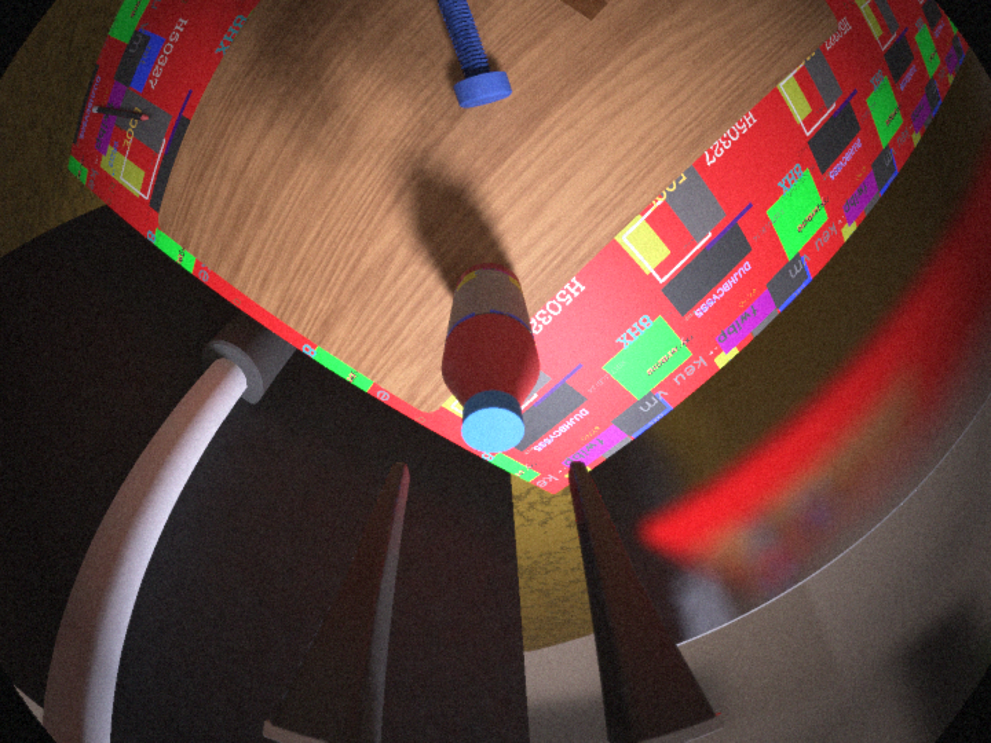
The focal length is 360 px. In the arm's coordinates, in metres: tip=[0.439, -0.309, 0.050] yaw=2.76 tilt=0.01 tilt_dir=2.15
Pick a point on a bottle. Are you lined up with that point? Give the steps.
Bottle: pixel (490, 357)
Going straight down, the gripper lands at: (487, 429)
Gap right in the image ≈ 0.002 m
Gap up in the image ≈ 0.019 m
Image right, in the arm's axes = (cos(yaw), sin(yaw)) = (cos(2.76), sin(2.76)) = (-0.928, 0.372)
Image up, in the arm's axes = (-sin(yaw), cos(yaw)) = (-0.372, -0.928)
Move = gap right × image right + gap up × image up = 0.002 × (-0.928, 0.372) + 0.019 × (-0.372, -0.928) = (-0.009, -0.017) m
Target = tip + move = (0.439, -0.309) + (-0.009, -0.017) = (0.430, -0.326) m
Length of the move = √((-0.009)² + (-0.017)²) = 0.019 m
Lined up (within 0.02 m)? 0.019 < 0.02, so yes
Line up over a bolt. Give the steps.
Bolt: pixel (472, 58)
Going straight down, the gripper lands at: (487, 429)
Gap right in the image ≈ -0.008 m
Gap up in the image ≈ 0.190 m
Image right, in the arm's axes = (cos(yaw), sin(yaw)) = (cos(2.76), sin(2.76)) = (-0.928, 0.372)
Image up, in the arm's axes = (-sin(yaw), cos(yaw)) = (-0.372, -0.928)
Move = gap right × image right + gap up × image up = -0.008 × (-0.928, 0.372) + 0.190 × (-0.372, -0.928) = (-0.063, -0.179) m
Target = tip + move = (0.439, -0.309) + (-0.063, -0.179) = (0.376, -0.488) m
Length of the move = √((-0.063)² + (-0.179)²) = 0.190 m
Lined up before the move (within 0.02 m)? 0.190 ≥ 0.02, so no
